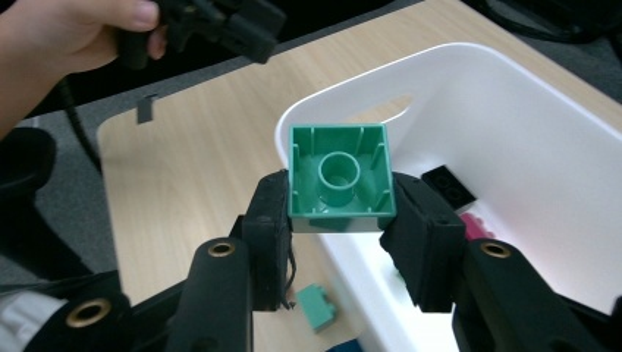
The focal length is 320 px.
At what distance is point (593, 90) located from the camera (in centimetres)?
40.2

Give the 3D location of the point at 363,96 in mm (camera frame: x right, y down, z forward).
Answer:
(40, -61, 243)

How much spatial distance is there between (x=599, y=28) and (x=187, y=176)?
1701 millimetres

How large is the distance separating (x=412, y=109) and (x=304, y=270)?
18.0 centimetres

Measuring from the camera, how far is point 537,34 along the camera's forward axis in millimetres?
1421

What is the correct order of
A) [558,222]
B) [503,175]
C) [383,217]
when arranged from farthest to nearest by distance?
[503,175] → [558,222] → [383,217]

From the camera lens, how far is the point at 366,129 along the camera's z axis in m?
0.097

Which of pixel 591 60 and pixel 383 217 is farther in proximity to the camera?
pixel 591 60

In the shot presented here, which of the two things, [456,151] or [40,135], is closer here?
[456,151]

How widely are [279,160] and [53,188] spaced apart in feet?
3.838

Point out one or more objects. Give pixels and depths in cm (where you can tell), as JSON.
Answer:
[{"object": "green block", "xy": [338, 178]}, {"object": "white bin", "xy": [514, 96], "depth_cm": 23.4}]

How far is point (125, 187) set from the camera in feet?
1.218

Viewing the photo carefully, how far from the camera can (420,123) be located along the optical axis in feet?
0.999

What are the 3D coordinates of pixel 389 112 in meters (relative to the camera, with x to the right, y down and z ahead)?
(0.101, -0.081, 0.407)

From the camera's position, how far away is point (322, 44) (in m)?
0.492

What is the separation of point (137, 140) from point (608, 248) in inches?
18.86

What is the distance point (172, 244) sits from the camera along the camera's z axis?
0.329 metres

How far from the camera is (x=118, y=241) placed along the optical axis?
1.097ft
